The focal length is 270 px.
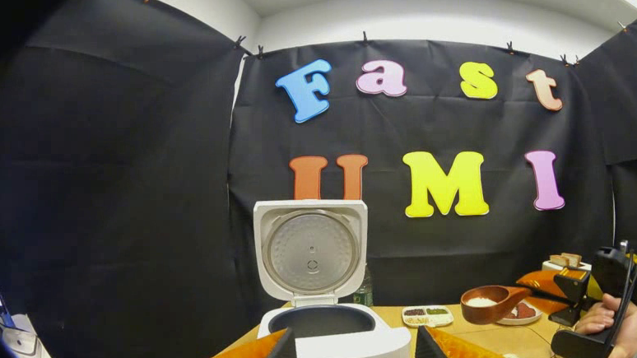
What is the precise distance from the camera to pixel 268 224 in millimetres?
494

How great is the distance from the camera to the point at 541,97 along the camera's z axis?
93.8 centimetres

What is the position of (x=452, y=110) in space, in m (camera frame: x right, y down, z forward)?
(0.599, -0.385, 1.077)

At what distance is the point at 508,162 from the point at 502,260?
490 mm

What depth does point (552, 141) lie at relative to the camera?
86.9 cm

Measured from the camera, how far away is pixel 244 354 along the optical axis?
0.331 feet

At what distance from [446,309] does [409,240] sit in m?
0.38

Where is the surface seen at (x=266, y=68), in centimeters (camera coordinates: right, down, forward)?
(-32.3, -72.2, 137.7)

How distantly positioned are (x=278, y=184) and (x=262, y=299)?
62.0cm

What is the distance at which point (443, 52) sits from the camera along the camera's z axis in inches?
45.91

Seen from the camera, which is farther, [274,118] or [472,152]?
[274,118]

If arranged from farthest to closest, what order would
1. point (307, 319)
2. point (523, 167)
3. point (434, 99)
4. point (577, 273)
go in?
point (434, 99) → point (523, 167) → point (307, 319) → point (577, 273)

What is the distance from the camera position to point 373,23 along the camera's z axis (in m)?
1.42

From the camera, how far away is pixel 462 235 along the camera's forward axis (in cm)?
91.5

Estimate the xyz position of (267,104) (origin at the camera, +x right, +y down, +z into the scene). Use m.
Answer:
(-0.282, -0.452, 1.331)

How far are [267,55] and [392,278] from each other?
58.89 inches

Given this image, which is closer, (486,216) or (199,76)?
(486,216)

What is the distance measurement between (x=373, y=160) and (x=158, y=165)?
2.941 feet

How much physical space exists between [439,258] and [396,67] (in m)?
1.08

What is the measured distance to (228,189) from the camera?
4.237 ft

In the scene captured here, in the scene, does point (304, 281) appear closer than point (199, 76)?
Yes

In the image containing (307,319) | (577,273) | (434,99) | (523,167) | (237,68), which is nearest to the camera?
(577,273)

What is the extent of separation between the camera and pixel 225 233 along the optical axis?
1156mm
